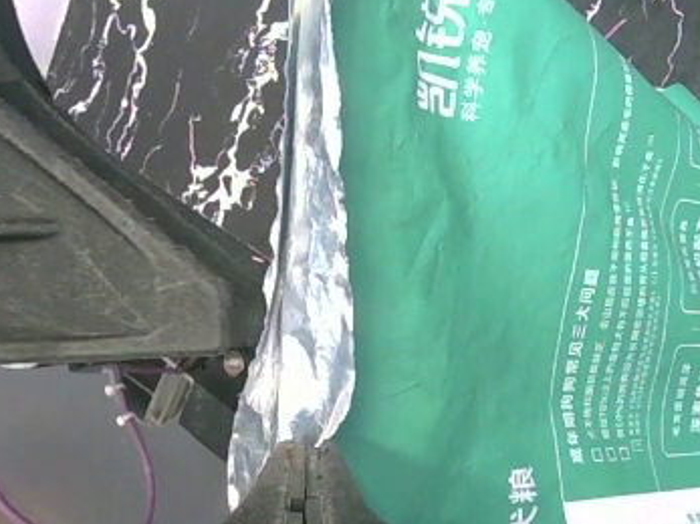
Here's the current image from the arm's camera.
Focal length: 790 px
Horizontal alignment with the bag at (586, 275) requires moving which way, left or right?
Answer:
Right, judging by the image.
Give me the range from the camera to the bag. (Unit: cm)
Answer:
Depth: 17.1 cm.
